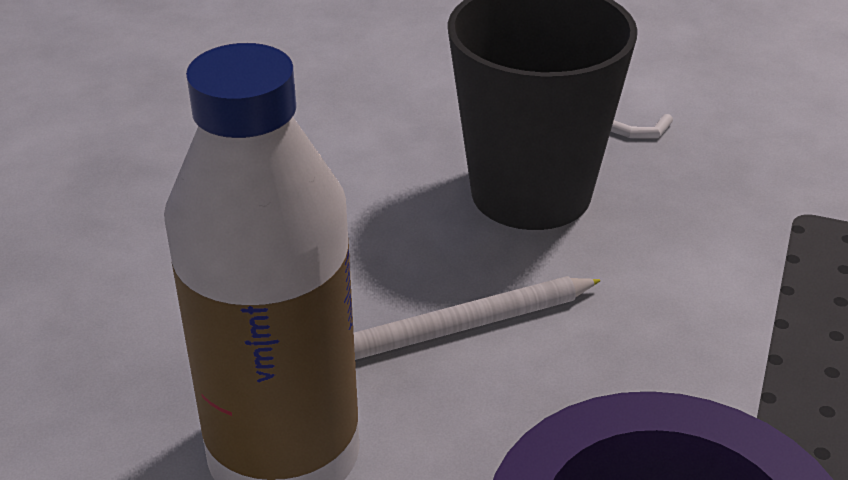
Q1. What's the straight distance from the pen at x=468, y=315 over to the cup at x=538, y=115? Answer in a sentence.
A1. Going straight from the pen at x=468, y=315 to the cup at x=538, y=115 covers 8.6 cm.

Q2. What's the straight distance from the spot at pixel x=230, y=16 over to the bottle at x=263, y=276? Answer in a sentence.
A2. Going straight from the spot at pixel x=230, y=16 to the bottle at x=263, y=276 covers 36.9 cm.

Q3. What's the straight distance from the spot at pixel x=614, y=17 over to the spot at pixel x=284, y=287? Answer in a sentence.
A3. Going straight from the spot at pixel x=614, y=17 to the spot at pixel x=284, y=287 covers 23.1 cm.

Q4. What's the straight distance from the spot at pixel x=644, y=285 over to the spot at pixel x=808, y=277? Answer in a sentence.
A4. Going straight from the spot at pixel x=644, y=285 to the spot at pixel x=808, y=277 covers 7.0 cm.

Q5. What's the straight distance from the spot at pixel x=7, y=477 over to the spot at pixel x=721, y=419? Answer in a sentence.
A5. Going straight from the spot at pixel x=7, y=477 to the spot at pixel x=721, y=419 covers 24.9 cm.

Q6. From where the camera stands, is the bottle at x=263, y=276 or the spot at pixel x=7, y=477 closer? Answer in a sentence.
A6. Checking the bottle at x=263, y=276 against the spot at pixel x=7, y=477, the one with less depth is the bottle at x=263, y=276.

